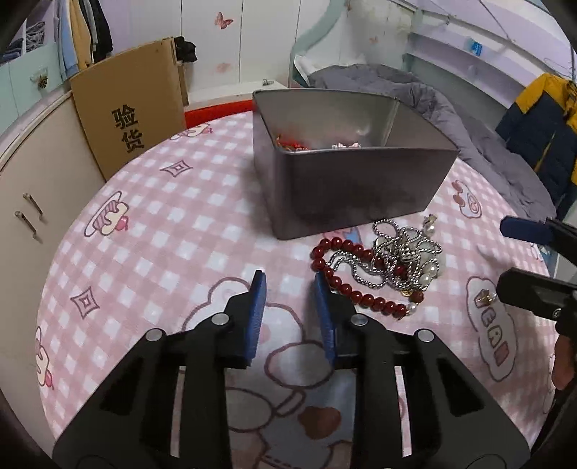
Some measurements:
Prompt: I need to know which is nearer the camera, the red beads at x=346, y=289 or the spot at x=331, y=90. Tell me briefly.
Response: The red beads at x=346, y=289, I think.

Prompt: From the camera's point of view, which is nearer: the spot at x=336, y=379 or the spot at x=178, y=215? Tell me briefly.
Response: The spot at x=336, y=379, I think.

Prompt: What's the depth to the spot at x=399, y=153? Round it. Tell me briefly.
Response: Somewhere near 11 centimetres.

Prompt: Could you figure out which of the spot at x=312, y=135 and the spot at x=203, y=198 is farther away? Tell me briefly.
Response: I'd go with the spot at x=312, y=135.

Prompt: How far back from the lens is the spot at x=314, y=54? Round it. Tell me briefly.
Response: I'd estimate 129 centimetres.

